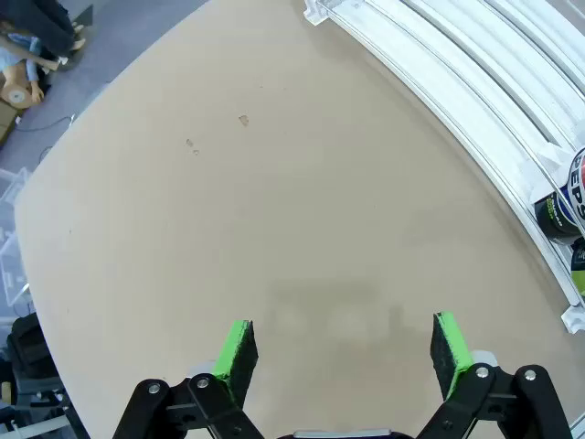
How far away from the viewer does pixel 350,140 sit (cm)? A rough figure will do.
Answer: 26 cm.
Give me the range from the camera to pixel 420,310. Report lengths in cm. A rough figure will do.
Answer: 23 cm.
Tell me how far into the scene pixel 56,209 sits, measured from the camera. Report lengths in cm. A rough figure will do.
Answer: 35 cm.
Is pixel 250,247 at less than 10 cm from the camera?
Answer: Nope.
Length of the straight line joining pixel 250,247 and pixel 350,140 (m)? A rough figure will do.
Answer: 0.12 m.
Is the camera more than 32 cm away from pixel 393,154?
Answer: Nope.
